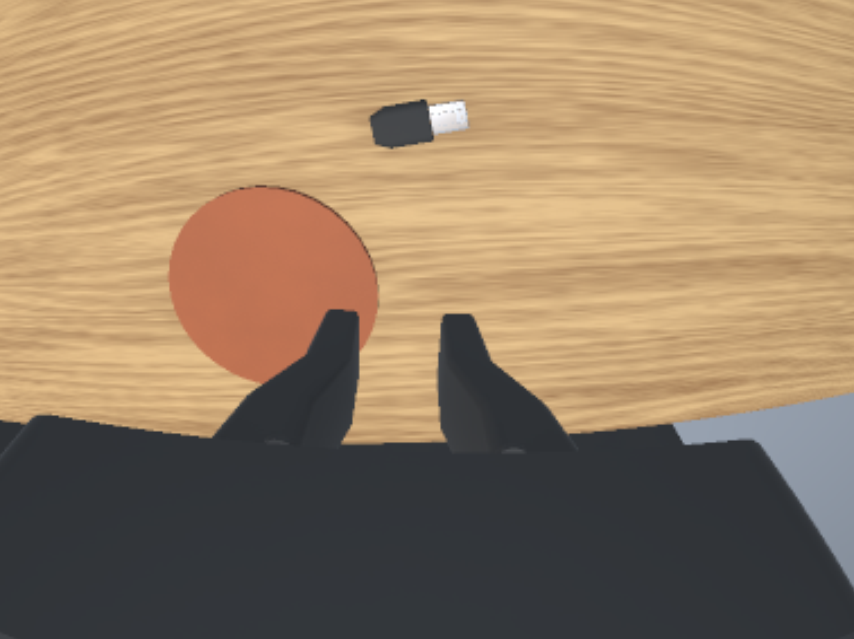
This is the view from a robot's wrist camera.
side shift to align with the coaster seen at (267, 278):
left: 6.3 cm
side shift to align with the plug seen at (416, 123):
right: 0.5 cm
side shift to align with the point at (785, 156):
right: 19.0 cm
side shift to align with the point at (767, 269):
right: 19.3 cm
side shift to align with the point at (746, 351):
right: 19.6 cm
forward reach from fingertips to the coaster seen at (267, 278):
10.6 cm
